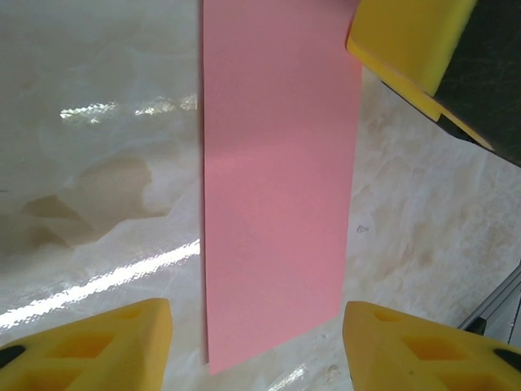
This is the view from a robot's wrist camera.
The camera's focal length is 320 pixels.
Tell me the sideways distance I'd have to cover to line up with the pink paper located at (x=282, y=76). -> 1.1 cm to the right
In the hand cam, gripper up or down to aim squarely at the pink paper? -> Up
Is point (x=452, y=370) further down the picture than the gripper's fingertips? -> Yes
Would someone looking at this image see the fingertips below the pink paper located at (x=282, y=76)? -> Yes
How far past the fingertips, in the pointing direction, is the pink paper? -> 8.3 cm
